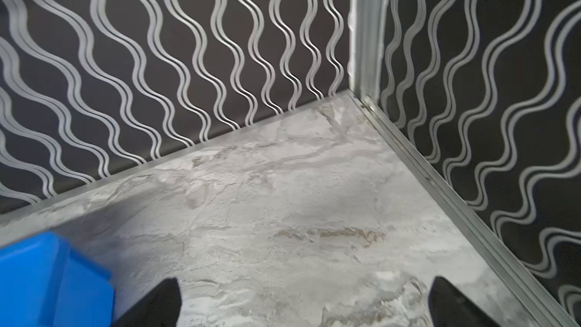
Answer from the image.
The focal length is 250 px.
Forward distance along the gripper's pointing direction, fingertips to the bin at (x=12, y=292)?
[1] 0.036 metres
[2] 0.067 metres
[2]
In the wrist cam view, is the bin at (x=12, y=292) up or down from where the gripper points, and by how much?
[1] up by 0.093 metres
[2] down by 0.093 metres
[2]
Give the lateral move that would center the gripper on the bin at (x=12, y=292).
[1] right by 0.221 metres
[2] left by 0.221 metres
[2]
